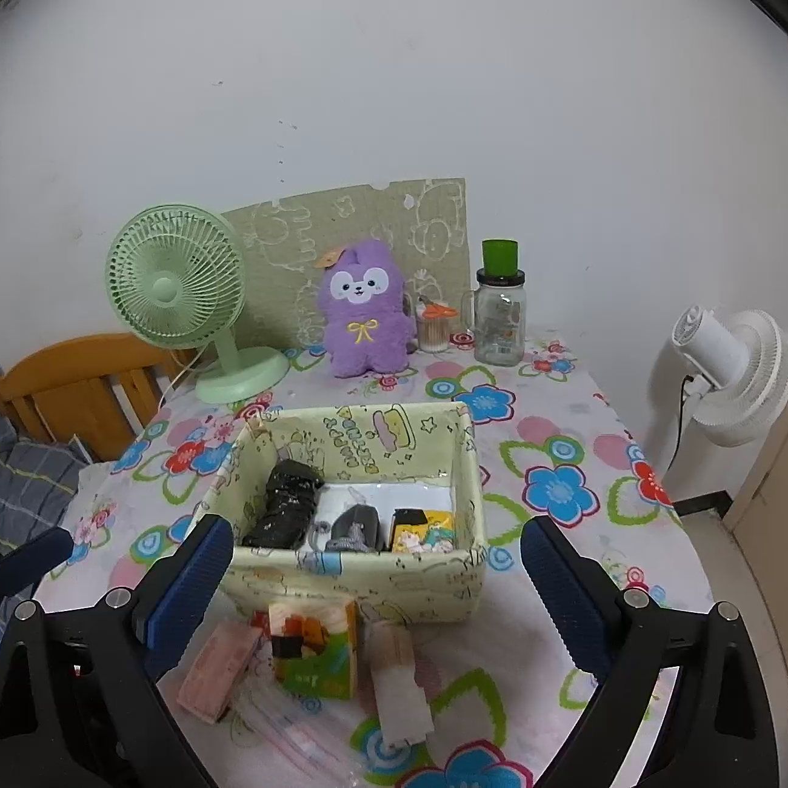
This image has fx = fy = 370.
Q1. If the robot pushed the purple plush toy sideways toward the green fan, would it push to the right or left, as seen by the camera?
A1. left

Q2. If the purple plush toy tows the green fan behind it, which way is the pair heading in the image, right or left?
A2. right

